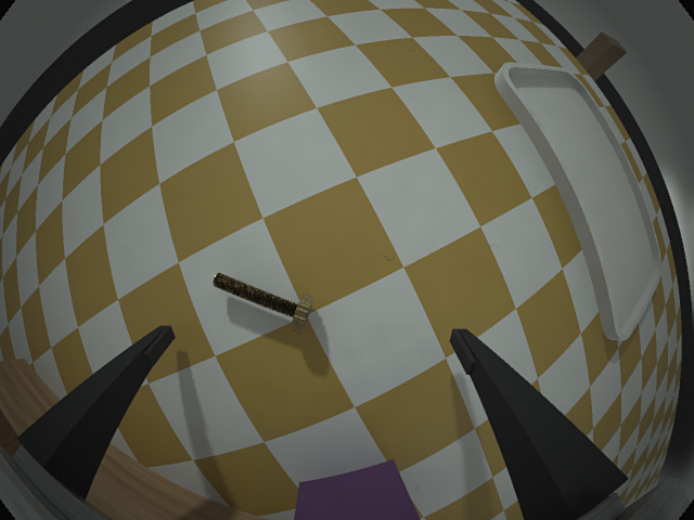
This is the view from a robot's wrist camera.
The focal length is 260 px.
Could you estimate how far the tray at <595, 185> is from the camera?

The camera is 11.9 centimetres from the tray at <595, 185>.

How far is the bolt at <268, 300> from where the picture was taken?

It's about 9.0 centimetres away.

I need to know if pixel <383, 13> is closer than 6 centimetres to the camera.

No

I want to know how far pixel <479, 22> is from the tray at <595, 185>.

Around 16.8 centimetres, point to point.

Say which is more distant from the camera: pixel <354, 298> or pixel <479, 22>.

That's pixel <479, 22>.

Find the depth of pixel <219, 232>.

Around 10.1 centimetres.

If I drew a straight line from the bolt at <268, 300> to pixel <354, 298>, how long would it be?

Approximately 3.3 centimetres.

